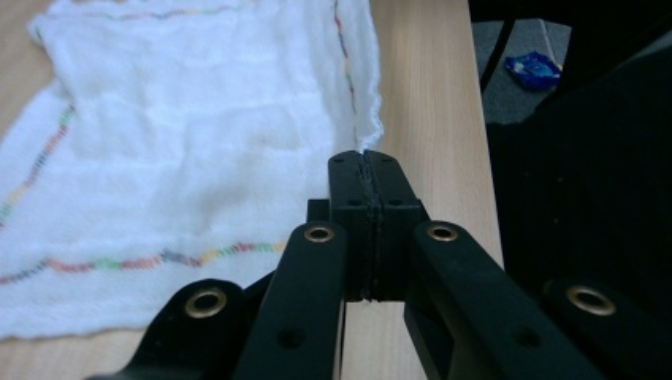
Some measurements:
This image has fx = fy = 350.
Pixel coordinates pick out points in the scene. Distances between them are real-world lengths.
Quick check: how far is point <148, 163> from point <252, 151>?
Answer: 6.1 centimeters
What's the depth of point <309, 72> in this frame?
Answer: 24.5 centimeters
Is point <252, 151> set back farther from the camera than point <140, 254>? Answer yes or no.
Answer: yes
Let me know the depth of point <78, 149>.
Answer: 20.8 centimeters
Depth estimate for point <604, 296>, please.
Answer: 6.0 centimeters
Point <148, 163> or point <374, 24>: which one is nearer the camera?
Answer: point <148, 163>
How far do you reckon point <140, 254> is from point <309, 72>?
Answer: 15.9 centimeters
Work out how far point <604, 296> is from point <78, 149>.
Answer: 25.6 centimeters
